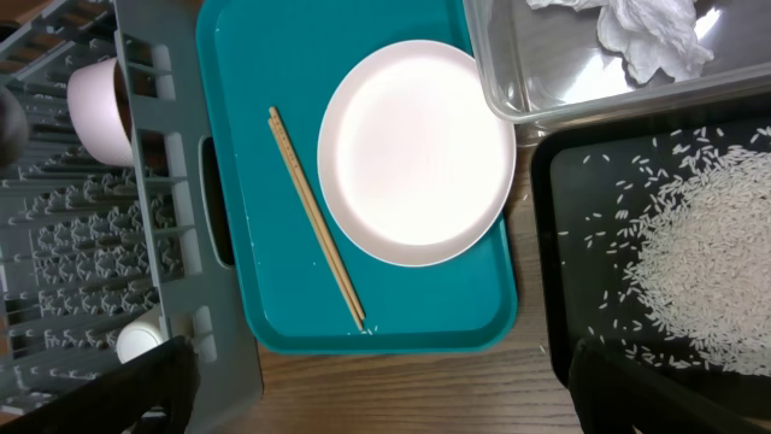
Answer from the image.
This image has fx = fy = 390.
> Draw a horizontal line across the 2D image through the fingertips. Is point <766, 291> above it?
yes
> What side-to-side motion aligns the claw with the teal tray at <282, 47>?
left by 4.2 inches
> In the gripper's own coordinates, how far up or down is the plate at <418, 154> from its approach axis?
down by 1.0 inches
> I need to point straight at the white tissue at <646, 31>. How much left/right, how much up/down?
right by 6.1 inches and up by 2.9 inches
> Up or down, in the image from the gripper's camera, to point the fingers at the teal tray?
up
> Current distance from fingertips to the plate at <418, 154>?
10.6 inches
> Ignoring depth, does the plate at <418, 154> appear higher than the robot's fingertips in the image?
yes
